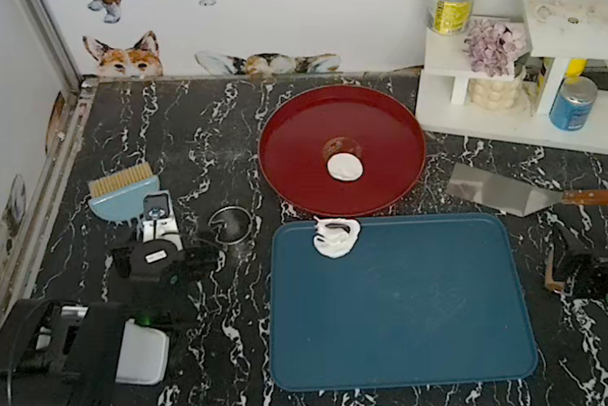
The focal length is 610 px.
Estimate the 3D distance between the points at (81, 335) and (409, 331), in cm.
52.6
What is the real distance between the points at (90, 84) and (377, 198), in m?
0.655
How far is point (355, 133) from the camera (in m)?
1.147
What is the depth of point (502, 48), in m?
0.977
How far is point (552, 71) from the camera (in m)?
1.075
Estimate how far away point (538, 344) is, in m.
0.882
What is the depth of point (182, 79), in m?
1.251
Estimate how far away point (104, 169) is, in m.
1.099
